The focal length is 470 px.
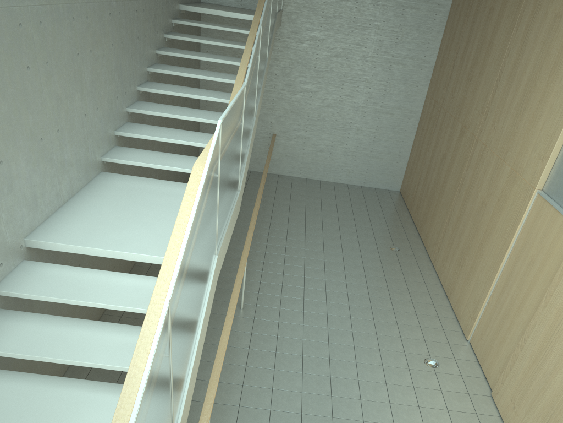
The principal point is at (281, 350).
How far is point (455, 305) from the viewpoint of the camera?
6780 millimetres

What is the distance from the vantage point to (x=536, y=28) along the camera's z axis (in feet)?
17.8

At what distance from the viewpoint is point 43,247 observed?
3.80 metres

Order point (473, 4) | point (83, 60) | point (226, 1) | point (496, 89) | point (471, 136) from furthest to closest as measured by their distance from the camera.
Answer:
point (226, 1) > point (473, 4) > point (471, 136) > point (496, 89) > point (83, 60)

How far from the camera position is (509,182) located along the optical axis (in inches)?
221

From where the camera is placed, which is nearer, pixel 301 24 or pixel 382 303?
pixel 382 303

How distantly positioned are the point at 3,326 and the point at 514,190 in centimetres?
544

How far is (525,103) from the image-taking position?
17.9 feet

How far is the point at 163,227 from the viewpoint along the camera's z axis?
4.24 meters

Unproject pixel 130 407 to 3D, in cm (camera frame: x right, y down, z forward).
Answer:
(-71, 26, 220)

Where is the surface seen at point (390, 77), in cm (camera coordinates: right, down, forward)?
(222, -557, 953)

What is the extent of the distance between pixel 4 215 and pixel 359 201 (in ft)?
25.9

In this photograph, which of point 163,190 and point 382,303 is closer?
point 163,190

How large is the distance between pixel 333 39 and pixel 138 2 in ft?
16.0

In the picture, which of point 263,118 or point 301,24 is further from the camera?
point 263,118

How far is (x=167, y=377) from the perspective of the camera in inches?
97.0

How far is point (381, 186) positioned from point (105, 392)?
30.9 feet

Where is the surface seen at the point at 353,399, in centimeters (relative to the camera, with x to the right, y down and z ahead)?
(79, 52, 509)

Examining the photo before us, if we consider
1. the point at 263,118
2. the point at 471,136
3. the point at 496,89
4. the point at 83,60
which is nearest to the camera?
the point at 83,60

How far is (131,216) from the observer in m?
4.34

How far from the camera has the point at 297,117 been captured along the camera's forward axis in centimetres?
1005

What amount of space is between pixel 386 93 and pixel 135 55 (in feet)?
19.2

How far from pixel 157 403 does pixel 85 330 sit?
1.45 m
